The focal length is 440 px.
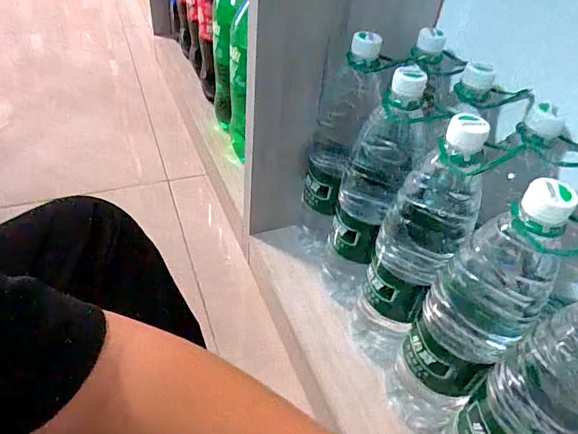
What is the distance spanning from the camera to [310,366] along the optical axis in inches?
22.24

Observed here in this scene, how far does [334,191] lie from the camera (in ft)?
1.932

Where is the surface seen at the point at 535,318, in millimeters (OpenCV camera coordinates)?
(220, 90, 388)

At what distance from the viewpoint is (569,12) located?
1.476 feet

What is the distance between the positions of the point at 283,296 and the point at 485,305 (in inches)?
11.42

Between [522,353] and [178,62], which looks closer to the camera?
[522,353]

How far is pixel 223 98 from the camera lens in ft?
3.090

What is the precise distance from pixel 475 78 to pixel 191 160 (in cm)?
62.1

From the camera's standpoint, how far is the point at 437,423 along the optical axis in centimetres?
49.3

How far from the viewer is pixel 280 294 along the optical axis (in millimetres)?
631

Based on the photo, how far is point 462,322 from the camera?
42.1cm

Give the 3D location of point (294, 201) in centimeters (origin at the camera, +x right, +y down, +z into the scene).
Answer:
(0.8, -2.5, 68.1)

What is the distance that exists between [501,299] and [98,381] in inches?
13.67

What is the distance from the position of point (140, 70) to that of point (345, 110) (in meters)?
1.008

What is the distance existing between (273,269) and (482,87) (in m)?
0.376

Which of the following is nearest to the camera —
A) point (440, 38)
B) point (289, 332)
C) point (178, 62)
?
point (440, 38)

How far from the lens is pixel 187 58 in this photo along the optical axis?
1.178 metres

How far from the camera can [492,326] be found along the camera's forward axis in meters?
0.406

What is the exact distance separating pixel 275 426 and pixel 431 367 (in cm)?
22.4

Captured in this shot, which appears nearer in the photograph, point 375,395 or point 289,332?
point 375,395

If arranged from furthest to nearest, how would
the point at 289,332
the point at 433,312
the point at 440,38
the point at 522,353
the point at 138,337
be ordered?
the point at 289,332 → the point at 440,38 → the point at 433,312 → the point at 522,353 → the point at 138,337

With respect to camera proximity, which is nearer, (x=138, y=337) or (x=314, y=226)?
(x=138, y=337)

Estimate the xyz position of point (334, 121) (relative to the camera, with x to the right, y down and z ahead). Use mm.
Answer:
(61, -127, 583)
